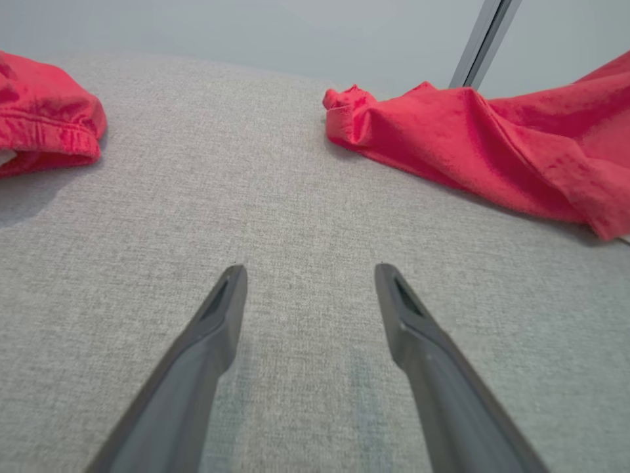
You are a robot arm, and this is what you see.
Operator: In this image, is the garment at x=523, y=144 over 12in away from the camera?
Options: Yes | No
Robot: No
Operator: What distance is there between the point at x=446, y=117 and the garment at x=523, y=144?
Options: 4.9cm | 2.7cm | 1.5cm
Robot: 4.9cm
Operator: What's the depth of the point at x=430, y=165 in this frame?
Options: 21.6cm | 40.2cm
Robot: 21.6cm
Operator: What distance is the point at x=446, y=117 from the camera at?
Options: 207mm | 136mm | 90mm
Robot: 207mm
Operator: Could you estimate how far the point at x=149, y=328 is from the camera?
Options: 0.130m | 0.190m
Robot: 0.130m
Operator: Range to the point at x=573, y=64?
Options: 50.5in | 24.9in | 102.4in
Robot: 24.9in
